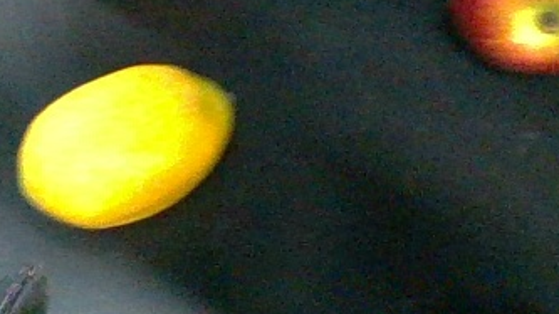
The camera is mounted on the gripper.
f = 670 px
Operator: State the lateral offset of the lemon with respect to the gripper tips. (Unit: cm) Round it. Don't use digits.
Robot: Left by five centimetres
